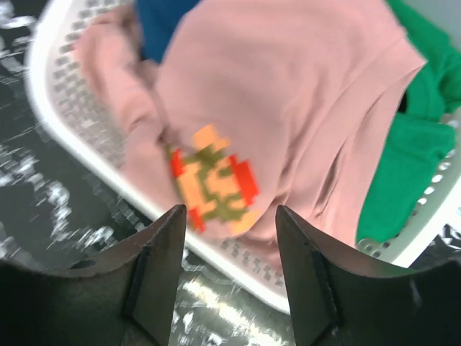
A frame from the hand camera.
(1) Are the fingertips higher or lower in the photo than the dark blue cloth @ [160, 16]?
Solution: Lower.
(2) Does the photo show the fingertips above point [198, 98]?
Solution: No.
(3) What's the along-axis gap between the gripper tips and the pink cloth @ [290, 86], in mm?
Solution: 78 millimeters.
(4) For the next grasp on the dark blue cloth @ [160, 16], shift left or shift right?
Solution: Left.
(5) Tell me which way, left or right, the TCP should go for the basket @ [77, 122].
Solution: Left.
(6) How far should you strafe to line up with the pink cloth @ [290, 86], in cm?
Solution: Right by 3.9 centimeters.
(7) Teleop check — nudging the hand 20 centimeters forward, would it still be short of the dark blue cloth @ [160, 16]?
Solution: No.
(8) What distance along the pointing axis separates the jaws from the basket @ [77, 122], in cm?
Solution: 11.4 centimeters.
